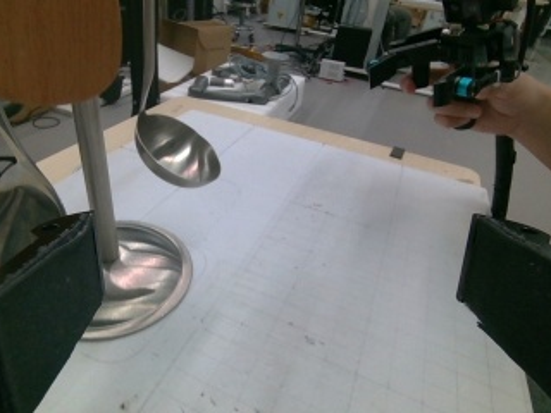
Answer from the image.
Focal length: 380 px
Q: How far does point (305,116) sit from point (138,360)? Use inches.
A: 90.5 in.
Q: Point (412,147) to point (364,28), how far? Use inches.
A: 59.8 in.
Q: Okay, point (412,147) versus point (190,374): which one's closer to the camera?
A: Point (190,374).
